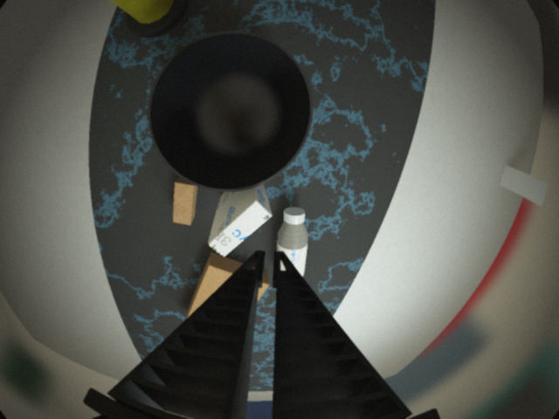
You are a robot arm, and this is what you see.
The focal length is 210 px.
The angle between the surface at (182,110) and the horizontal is 81 deg.
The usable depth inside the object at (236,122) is 0.10 m.
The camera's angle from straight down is 26 deg.
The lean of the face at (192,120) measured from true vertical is 89 deg.
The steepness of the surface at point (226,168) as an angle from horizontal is 84 deg.
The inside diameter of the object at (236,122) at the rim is 0.14 m.
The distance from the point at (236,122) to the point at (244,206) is 0.13 m.
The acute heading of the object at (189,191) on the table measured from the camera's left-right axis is 76 deg.
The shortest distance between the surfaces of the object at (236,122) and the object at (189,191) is 0.03 m.
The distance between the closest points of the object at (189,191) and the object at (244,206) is 0.04 m.
